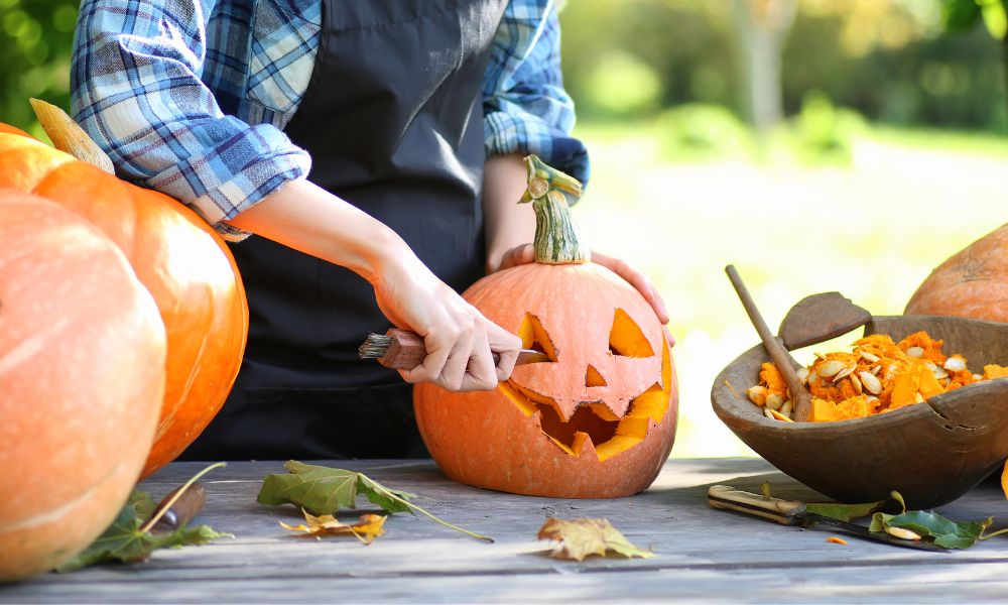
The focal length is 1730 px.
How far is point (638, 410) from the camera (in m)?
1.541
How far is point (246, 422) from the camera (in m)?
1.677
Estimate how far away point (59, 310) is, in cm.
111.5
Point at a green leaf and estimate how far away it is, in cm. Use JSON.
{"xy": [337, 492], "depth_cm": 134.1}
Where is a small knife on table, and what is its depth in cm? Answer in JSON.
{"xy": [801, 515], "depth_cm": 136.2}
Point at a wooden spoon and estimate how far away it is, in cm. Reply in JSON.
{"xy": [775, 350], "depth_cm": 154.2}
